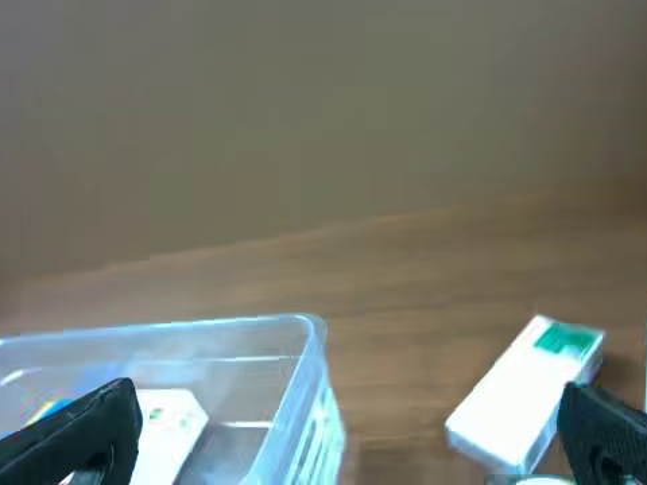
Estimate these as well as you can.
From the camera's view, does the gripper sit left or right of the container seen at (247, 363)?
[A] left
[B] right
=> [B]
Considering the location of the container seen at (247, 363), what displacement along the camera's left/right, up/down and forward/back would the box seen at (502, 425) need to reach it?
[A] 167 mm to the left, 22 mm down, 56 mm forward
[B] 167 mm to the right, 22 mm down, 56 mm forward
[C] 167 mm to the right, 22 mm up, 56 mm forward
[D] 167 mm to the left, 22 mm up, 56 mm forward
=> [D]
